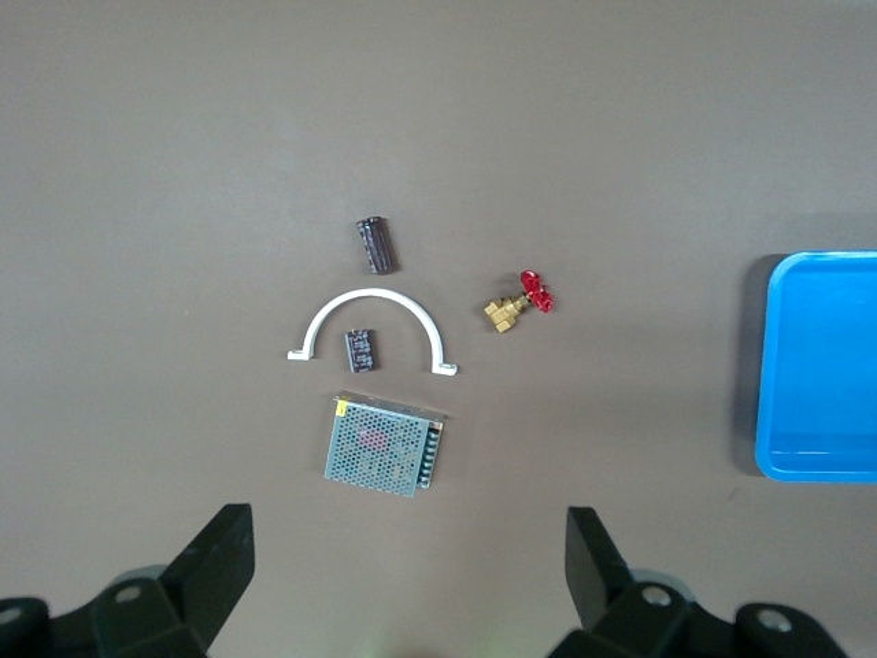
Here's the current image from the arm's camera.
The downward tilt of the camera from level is 82°.
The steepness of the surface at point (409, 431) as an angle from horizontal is 4°.
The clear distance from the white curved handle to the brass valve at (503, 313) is 5.8 cm.
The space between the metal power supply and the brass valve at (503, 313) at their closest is 12.0 cm.
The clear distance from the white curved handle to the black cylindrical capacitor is 1.9 cm.
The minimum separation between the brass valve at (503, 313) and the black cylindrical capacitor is 11.1 cm.
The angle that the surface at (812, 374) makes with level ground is 0°.
